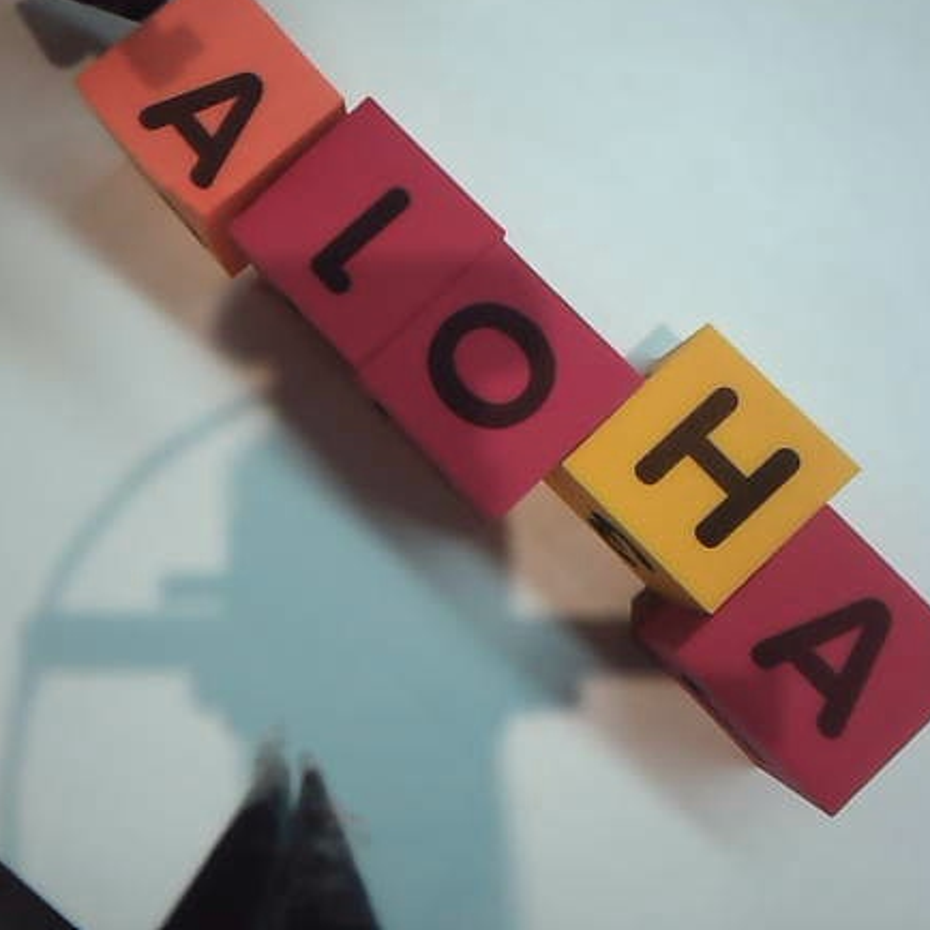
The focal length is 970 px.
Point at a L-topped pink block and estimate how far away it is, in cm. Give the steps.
Location: (363, 232)
Edges: (295, 303), (435, 163)
Size in the image = √((435 - 295)² + (303 - 163)²) = 198 px
True size ≈ 5.0 cm
Distance from the camera = focal length × true size / size in the image = 970 × 5.0 / 198 = 24.5 cm
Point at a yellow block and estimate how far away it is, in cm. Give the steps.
Location: (706, 470)
Edges: (628, 401), (777, 550)
Size in the image = √((777 - 628)² + (550 - 401)²) = 211 px
True size ≈ 4.8 cm
Distance from the camera = focal length × true size / size in the image = 970 × 4.8 / 211 = 22.1 cm
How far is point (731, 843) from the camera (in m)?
0.269
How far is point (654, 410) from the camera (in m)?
0.234
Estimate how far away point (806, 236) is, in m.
0.288
